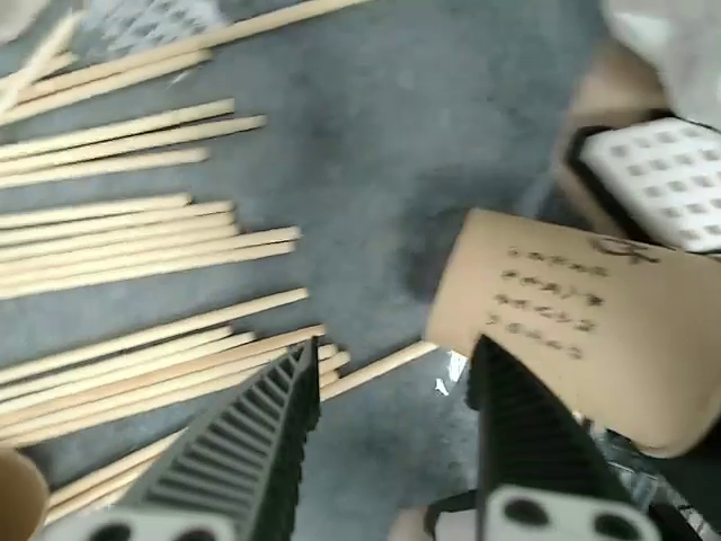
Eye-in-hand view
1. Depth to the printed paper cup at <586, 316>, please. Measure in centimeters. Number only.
15.7
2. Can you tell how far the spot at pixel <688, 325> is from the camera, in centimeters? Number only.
15.0
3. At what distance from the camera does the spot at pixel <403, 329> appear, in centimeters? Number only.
22.8
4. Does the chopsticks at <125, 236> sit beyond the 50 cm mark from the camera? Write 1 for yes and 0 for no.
0
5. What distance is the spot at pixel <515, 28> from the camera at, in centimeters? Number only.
20.7
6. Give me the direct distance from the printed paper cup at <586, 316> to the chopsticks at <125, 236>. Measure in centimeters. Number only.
19.3
